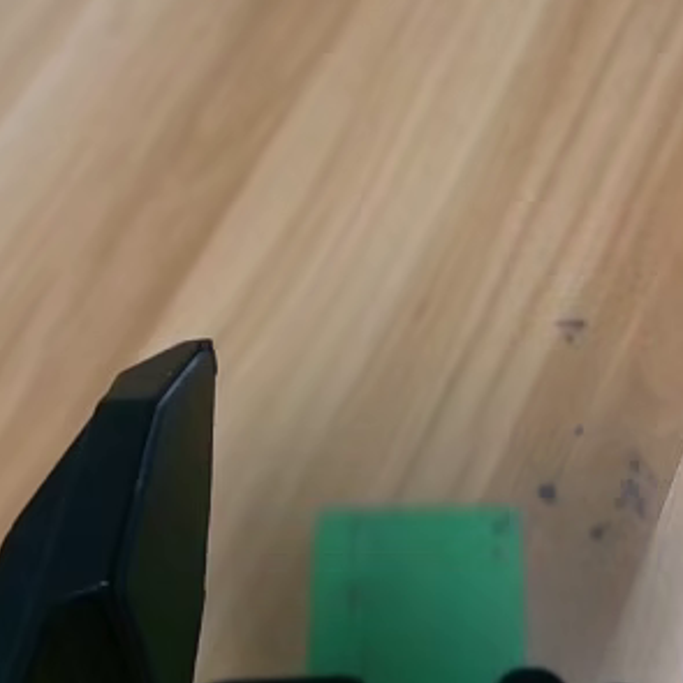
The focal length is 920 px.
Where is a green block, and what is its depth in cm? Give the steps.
Location: (413, 603)
Edges: (309, 610), (524, 610)
Apparent size = 524 - 309 = 215 px
Actual size ~ 4.1 cm
Depth = focal length * actual size / apparent size = 920 * 4.1 / 215 = 17.5 cm
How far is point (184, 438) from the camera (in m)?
0.11
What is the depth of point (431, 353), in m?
0.24
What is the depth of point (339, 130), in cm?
28.0
